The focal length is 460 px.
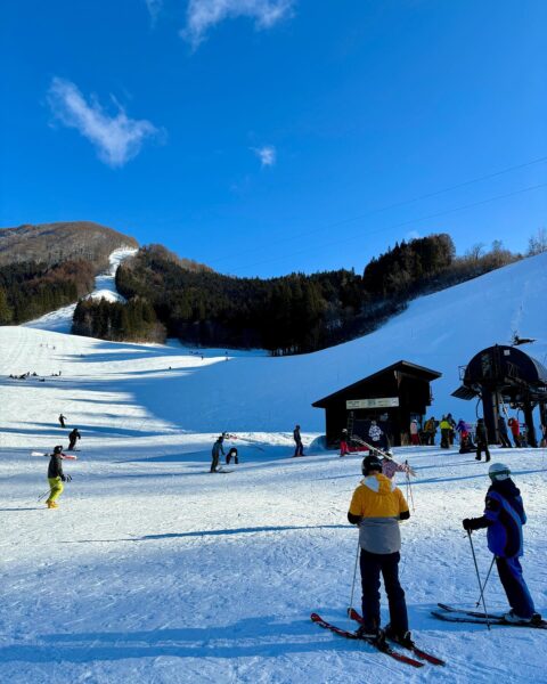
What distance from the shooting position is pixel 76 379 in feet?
175

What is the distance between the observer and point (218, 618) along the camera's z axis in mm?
4941

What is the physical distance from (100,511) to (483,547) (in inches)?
362

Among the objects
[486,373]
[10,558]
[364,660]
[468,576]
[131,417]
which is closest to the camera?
[364,660]

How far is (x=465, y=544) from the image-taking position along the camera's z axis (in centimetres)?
730

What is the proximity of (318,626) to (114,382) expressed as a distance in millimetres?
51121

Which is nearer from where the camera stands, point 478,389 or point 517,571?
point 517,571

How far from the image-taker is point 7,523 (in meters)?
10.8

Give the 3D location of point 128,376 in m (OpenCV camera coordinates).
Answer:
(-17.38, 4.16, 55.44)

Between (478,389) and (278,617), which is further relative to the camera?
(478,389)

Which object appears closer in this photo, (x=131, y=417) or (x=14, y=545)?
(x=14, y=545)

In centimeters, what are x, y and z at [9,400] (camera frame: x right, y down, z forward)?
(-2214, 493, 3891)

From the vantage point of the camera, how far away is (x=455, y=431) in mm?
28500

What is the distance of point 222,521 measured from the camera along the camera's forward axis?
33.1ft

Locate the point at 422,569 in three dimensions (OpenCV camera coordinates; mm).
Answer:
(2006, 3067, 6254)

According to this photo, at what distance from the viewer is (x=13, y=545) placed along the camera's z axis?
8688 mm

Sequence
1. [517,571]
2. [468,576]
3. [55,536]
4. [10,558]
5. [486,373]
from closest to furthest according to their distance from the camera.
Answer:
[517,571], [468,576], [10,558], [55,536], [486,373]

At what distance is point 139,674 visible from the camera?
12.8 feet

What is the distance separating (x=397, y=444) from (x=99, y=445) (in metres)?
17.7

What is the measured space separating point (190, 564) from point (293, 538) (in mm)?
2037

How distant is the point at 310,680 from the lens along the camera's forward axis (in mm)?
3699

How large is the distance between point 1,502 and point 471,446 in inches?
669

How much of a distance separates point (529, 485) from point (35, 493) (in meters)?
14.9
